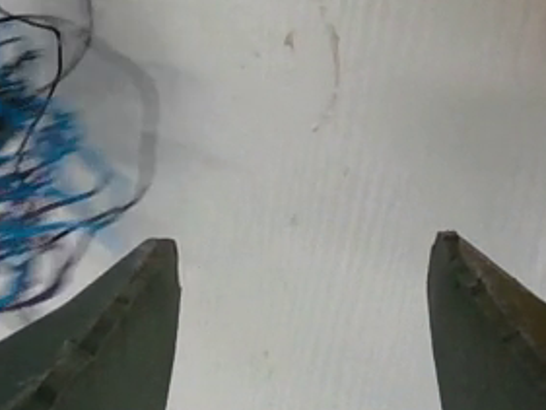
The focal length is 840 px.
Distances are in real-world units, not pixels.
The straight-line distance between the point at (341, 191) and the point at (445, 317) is 144 mm.
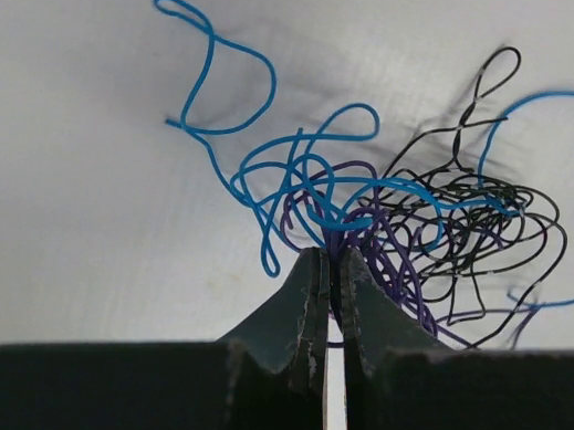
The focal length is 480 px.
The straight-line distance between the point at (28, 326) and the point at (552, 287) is 258 mm.
